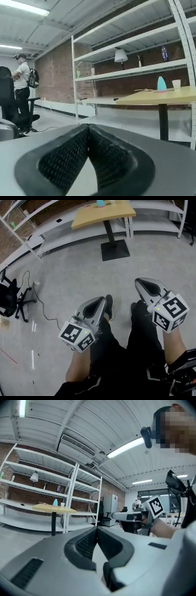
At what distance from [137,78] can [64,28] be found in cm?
268.2

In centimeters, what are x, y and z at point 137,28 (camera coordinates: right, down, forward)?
(76.1, -123.5, 181.4)

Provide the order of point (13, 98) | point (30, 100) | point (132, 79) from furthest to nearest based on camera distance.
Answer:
point (132, 79) → point (30, 100) → point (13, 98)

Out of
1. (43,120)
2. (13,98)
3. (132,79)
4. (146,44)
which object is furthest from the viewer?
(43,120)

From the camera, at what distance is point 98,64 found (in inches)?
104.61

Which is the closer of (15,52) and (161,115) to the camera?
(161,115)

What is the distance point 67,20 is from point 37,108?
12.968 ft

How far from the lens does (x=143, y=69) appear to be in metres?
1.327

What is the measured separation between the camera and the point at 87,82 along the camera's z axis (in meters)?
2.959

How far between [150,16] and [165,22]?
0.306m

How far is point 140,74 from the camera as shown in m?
2.013

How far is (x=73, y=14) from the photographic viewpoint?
2514 millimetres

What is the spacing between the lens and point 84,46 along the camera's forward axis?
9.525ft

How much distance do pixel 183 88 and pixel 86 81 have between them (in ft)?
7.654

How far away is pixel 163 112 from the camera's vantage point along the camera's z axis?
975mm

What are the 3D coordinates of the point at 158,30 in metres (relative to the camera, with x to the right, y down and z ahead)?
(0.734, -0.747, 1.108)

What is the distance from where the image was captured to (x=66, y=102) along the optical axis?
371.2 cm

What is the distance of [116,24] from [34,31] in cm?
306.9

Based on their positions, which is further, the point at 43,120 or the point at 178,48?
the point at 43,120

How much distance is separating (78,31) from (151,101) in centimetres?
308.2

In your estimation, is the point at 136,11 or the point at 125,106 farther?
the point at 125,106

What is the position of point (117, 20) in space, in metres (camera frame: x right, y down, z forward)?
(0.316, -1.170, 1.493)

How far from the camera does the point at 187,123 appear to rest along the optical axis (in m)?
1.479
